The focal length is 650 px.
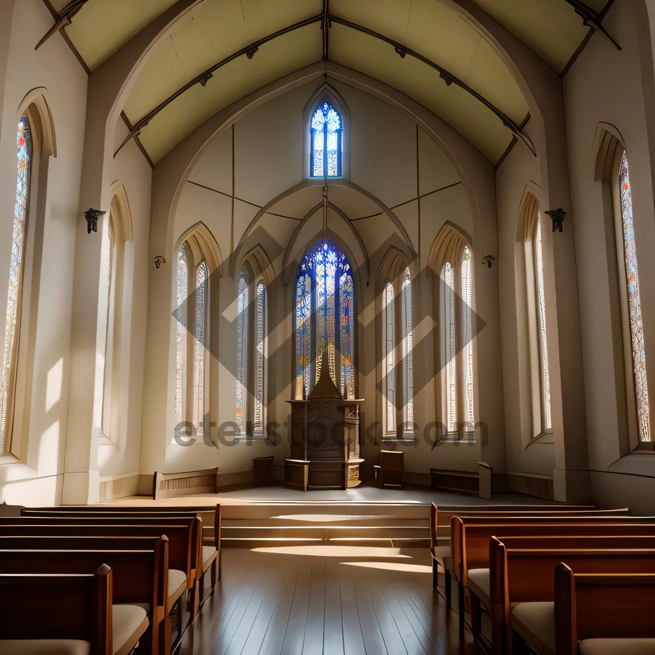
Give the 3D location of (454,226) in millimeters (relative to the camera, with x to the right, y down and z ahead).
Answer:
(2154, -1711, 10914)

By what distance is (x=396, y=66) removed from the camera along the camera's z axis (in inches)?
412

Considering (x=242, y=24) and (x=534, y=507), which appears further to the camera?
(x=242, y=24)

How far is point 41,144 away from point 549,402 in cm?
701

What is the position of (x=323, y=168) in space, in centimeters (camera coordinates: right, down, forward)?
(-8, -299, 1217)

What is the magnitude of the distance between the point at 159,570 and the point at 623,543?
2.52 m

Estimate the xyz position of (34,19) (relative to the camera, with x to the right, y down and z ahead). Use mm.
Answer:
(-2903, -3049, 6402)

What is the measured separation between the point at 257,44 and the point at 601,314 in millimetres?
6268

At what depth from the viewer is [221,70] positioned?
32.8ft

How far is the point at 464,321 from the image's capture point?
1112 cm

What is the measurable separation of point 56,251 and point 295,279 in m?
6.44

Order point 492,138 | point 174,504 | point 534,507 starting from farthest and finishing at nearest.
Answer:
point 492,138
point 174,504
point 534,507

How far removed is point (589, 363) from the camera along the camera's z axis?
743 cm

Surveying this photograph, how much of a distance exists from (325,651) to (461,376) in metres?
7.94

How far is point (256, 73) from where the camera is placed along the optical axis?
10539 millimetres

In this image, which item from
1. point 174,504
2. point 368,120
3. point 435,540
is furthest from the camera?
point 368,120

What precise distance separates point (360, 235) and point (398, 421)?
3790 millimetres

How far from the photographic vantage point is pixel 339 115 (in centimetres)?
1219

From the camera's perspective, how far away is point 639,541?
3561 millimetres

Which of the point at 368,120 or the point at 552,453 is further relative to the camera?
the point at 368,120

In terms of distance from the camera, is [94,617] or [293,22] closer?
[94,617]

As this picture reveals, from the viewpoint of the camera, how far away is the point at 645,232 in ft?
20.4

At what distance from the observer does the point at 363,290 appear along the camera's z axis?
1297cm
